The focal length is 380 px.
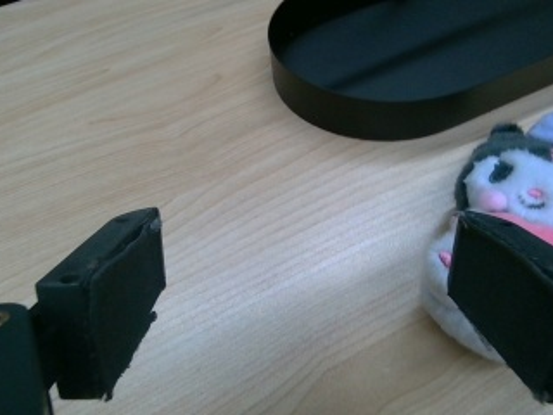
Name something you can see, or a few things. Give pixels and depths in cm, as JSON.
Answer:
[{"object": "toy", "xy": [545, 196], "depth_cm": 14.1}, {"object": "tray", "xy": [441, 70], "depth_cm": 26.0}]

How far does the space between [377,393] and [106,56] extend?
319 millimetres

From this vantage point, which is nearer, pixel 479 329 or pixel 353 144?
pixel 479 329

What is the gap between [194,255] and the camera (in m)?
0.196

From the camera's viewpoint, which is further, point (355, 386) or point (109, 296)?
point (355, 386)

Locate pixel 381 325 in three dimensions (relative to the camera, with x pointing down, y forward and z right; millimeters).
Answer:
(53, 167, 46)

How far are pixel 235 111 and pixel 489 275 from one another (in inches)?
8.11

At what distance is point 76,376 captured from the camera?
6.7 centimetres

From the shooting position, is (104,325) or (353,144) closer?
(104,325)

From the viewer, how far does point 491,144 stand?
0.558ft

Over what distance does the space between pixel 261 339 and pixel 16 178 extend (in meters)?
0.196

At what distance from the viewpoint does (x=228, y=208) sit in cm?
21.1

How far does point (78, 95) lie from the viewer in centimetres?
28.6

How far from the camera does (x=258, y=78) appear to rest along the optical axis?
0.897ft

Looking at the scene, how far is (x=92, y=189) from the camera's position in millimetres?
230

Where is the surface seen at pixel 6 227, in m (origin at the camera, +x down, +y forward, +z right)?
(0.012, 0.220, -0.161)

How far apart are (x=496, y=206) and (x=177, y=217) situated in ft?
0.513

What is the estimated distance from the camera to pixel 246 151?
0.234 m
